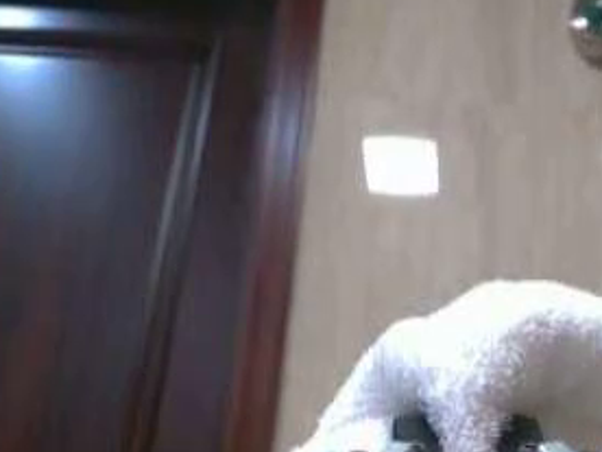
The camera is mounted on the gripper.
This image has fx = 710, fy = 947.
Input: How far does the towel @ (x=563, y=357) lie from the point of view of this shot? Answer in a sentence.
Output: Measured from the camera, the towel @ (x=563, y=357) is 0.196 m away.
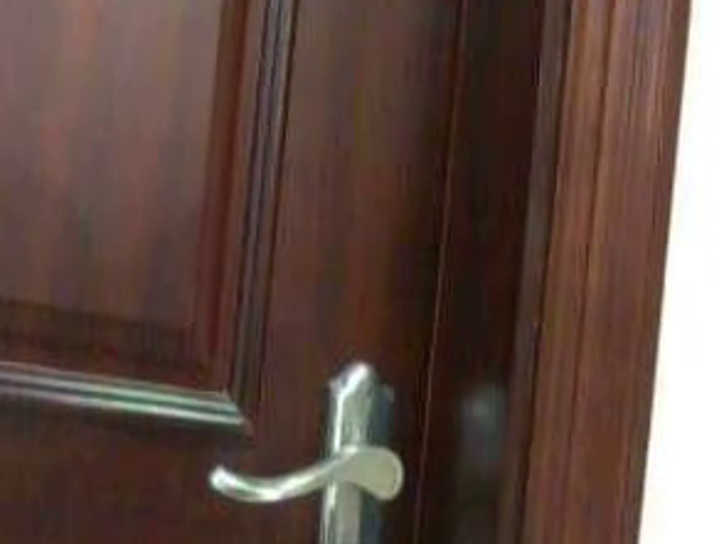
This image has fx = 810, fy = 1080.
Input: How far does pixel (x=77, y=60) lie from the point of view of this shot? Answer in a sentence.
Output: Measured from the camera, pixel (x=77, y=60) is 0.475 m away.
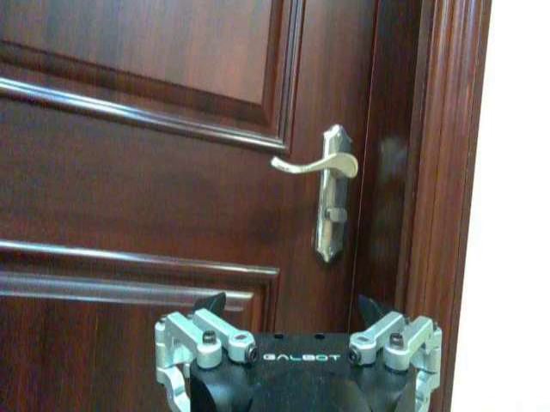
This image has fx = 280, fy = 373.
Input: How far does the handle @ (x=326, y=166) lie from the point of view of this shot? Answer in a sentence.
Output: Measured from the camera, the handle @ (x=326, y=166) is 0.361 m away.
